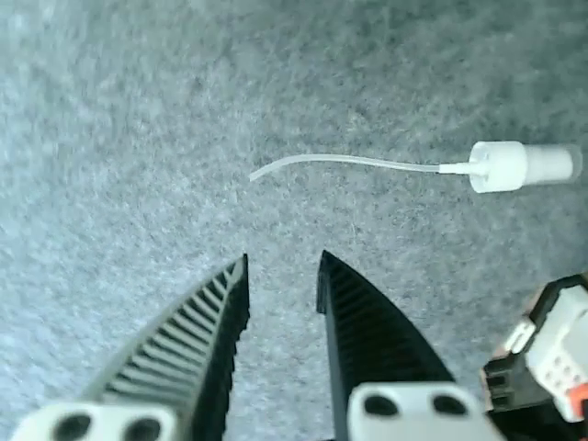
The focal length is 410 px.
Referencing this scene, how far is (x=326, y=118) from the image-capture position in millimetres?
192

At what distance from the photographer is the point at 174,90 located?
189 millimetres

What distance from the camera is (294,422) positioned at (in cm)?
26.7

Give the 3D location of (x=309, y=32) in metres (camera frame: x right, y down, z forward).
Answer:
(0.007, -0.081, 0.179)

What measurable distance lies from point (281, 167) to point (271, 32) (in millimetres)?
60

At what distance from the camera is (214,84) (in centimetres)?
18.8

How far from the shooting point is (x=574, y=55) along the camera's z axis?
0.179 m

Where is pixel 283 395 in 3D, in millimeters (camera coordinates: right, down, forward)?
(-5, 108, 258)

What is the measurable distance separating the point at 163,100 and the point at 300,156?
6.9cm

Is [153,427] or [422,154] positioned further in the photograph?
[422,154]

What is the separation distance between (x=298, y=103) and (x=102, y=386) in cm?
14.4

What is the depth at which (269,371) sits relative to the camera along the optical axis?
0.824 ft

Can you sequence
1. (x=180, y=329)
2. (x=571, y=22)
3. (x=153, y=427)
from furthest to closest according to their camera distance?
(x=571, y=22) > (x=180, y=329) > (x=153, y=427)

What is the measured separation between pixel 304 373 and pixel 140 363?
17.9 centimetres

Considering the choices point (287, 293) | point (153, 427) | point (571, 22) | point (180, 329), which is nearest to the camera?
point (153, 427)

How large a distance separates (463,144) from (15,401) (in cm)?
30.8

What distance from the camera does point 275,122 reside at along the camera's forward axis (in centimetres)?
19.4

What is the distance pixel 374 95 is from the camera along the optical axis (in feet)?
0.616

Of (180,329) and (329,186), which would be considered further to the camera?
(329,186)

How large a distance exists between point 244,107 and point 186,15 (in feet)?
0.147

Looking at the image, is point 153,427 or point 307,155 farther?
point 307,155

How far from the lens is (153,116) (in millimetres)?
194

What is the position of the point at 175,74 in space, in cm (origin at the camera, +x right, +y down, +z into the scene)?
(-5.2, -6.6, 18.7)
